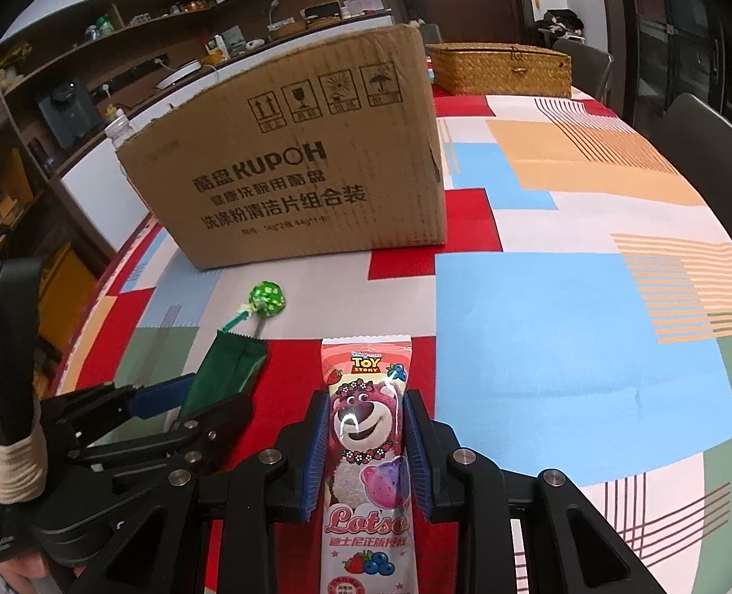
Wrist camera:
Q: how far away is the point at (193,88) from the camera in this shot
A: Around 105.4 cm.
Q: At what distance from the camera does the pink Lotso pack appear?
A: The camera is 10.0 cm from the pink Lotso pack.
